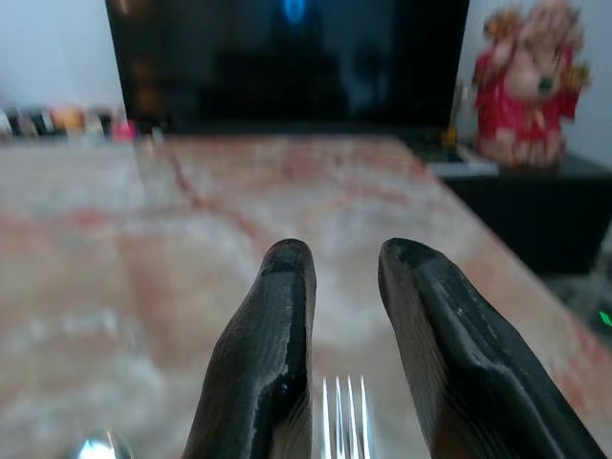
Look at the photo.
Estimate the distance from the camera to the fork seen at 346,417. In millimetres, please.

191

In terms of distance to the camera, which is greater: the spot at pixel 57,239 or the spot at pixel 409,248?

spot at pixel 57,239

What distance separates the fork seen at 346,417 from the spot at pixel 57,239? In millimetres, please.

316

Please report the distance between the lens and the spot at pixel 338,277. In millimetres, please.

302

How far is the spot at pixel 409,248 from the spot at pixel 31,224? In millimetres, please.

429

